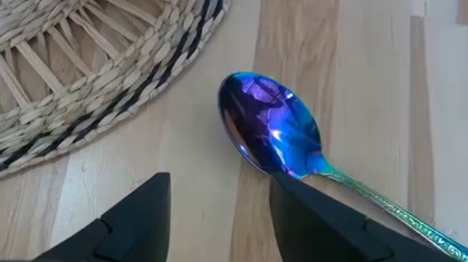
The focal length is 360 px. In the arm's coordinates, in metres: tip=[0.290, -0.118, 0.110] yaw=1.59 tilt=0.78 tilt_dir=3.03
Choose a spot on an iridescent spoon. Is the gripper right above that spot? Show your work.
Iridescent spoon: at (268, 119)
Where the gripper would land: (192, 228)
Gap right in the image ≈ 0.031 m
Gap up in the image ≈ 0.045 m
Image right, in the arm's axes = (cos(yaw), sin(yaw)) = (cos(1.59), sin(1.59)) = (-0.019, 1.000)
Image up, in the arm's axes = (-sin(yaw), cos(yaw)) = (-1.000, -0.019)
Move = gap right × image right + gap up × image up = 0.031 × (-0.019, 1.000) + 0.045 × (-1.000, -0.019) = (-0.046, 0.030) m
Goal = tip + move = (0.290, -0.118) + (-0.046, 0.030) = (0.244, -0.088) m
Distance to move = √((-0.046)² + 0.030²) = 0.055 m
Lined up (within 0.02 m)? 0.055 ≥ 0.02, so no
